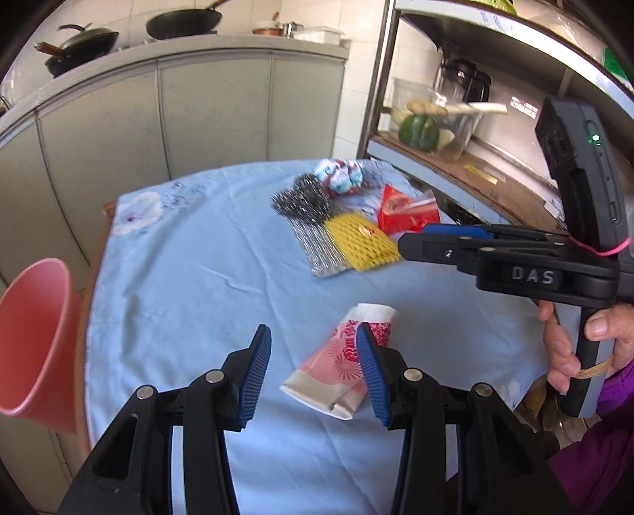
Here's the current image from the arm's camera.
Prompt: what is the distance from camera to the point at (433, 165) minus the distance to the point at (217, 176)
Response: 10.7 cm

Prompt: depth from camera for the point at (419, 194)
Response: 37.1 cm

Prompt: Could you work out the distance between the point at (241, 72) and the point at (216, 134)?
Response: 23.5 cm

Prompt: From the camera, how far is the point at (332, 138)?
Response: 105.0 cm

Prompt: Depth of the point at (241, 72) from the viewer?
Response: 57.9 cm

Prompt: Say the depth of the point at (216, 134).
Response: 68.4 cm

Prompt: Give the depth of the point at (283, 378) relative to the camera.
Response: 16.0 cm

